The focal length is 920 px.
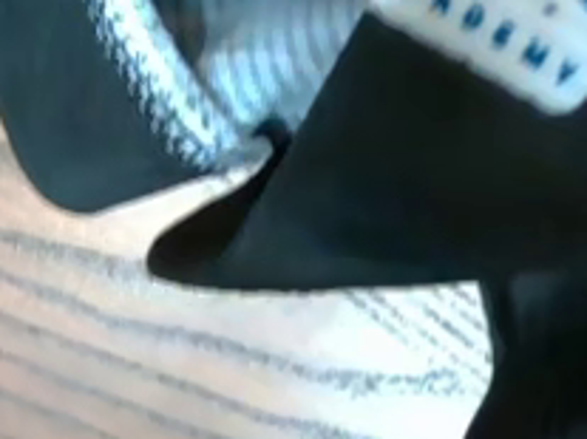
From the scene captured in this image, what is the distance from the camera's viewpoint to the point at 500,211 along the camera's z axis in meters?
0.082

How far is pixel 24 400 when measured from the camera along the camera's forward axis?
17.3 cm

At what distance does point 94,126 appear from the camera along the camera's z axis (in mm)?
119

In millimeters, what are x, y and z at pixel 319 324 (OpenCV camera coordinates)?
(4, 16, 146)

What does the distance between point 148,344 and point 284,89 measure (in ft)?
0.237

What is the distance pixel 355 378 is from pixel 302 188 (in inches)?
2.82

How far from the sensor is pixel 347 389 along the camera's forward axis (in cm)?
15.0

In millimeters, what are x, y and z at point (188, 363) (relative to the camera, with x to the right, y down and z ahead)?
(-16, 24, 158)

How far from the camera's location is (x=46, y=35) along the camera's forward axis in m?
0.115

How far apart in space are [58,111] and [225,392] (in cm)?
5.8

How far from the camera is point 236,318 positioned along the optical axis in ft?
0.493

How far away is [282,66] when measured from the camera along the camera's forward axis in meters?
0.098

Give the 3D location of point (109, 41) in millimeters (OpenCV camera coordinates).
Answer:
(-19, -20, 112)

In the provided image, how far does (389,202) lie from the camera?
0.083 metres

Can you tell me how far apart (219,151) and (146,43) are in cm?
1.3

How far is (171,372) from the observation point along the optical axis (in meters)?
0.159
